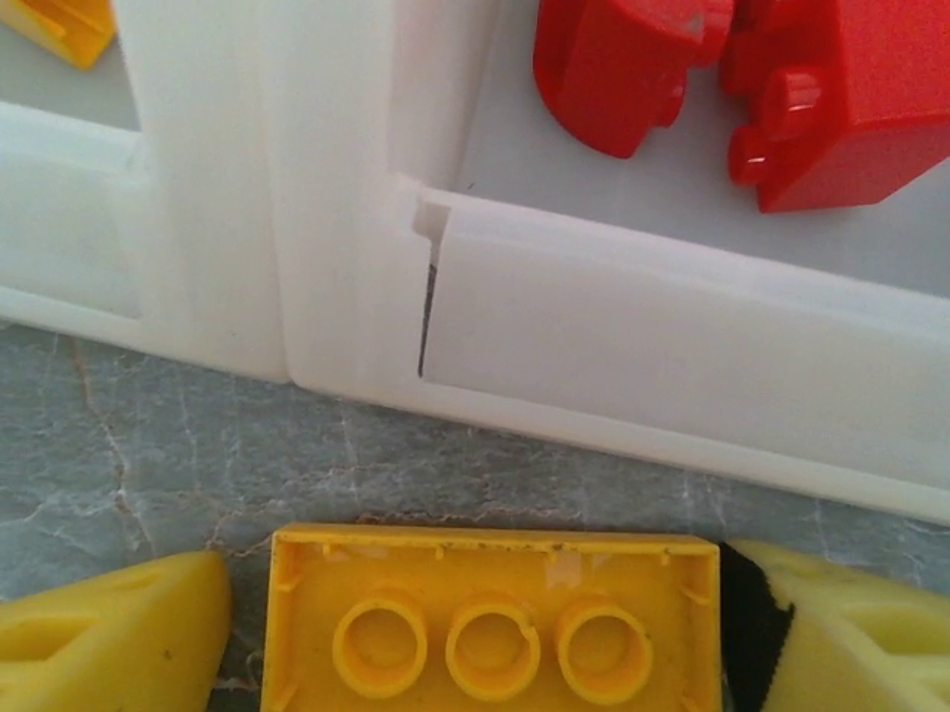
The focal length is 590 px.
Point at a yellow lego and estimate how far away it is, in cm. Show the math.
Location: (391, 619)
Endpoints: (267, 618), (717, 618)
Apparent size = 717 - 267 = 450 px
Real size ≈ 6.3 cm
Depth = focal length * real size / apparent size = 590 * 6.3 / 450 = 8.3 cm
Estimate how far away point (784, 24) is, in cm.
7.8
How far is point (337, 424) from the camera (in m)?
0.098
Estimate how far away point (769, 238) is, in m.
0.099
